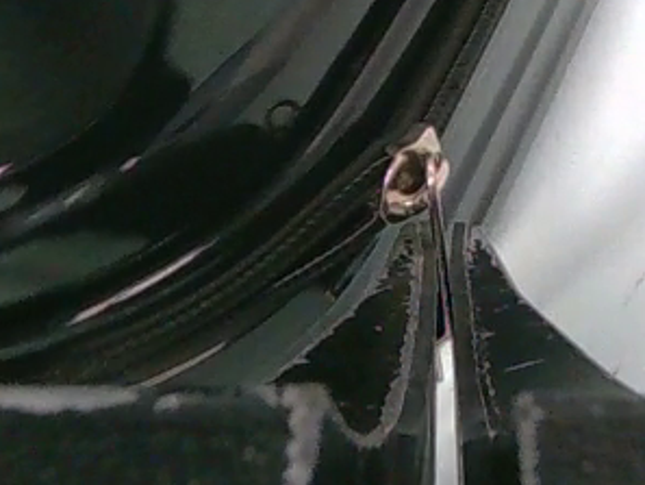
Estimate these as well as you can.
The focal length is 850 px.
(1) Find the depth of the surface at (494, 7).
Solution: ~16.3 cm.
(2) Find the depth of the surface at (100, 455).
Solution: ~3.6 cm.
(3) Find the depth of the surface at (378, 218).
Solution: ~14.4 cm.
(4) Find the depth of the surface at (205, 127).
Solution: ~12.6 cm.
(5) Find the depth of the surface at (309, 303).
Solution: ~14.2 cm.
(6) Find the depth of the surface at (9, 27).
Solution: ~10.2 cm.
